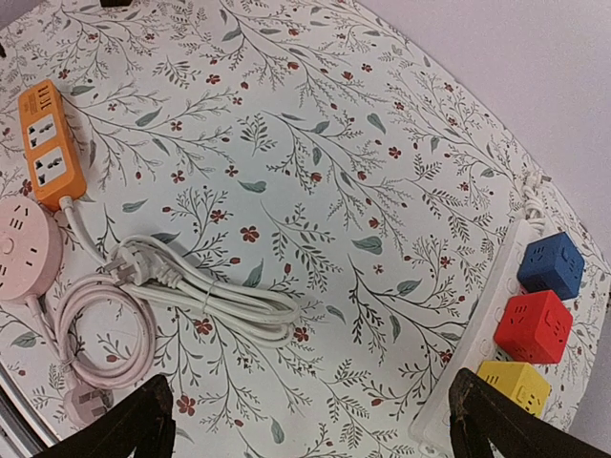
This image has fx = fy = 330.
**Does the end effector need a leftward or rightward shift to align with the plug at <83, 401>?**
Left, I think.

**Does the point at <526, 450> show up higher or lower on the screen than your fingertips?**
In the photo, the point at <526, 450> appears lower than the fingertips.

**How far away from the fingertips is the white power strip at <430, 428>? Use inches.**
Estimated at 9.5 inches.

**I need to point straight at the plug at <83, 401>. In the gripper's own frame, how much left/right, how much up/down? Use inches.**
To line the gripper up with the plug at <83, 401> in its own frame, it should move 7.3 inches to the left and 4.9 inches down.

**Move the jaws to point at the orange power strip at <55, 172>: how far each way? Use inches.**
About 9.4 inches to the left and 1.3 inches up.

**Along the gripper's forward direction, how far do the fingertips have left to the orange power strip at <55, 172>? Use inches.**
Close to 7.2 inches.

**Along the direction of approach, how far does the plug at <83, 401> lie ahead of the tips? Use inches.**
The plug at <83, 401> is 2.3 inches ahead.

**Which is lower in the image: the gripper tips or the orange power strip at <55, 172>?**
The gripper tips are lower in the image.

